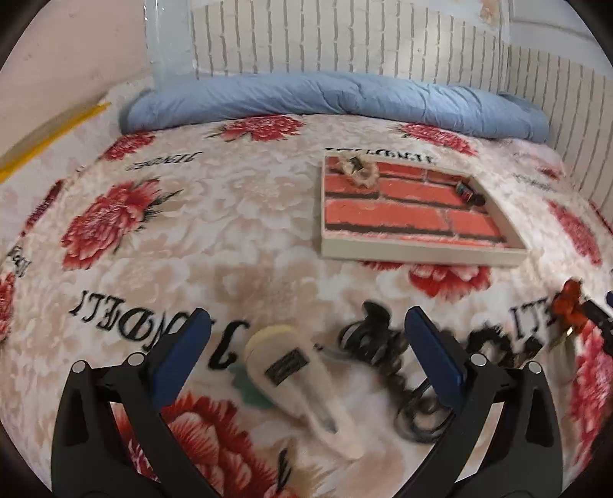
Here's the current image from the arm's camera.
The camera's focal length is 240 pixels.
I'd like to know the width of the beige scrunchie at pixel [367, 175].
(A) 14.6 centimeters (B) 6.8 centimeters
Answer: B
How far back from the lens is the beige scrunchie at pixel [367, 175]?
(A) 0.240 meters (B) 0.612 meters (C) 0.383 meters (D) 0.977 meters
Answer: C
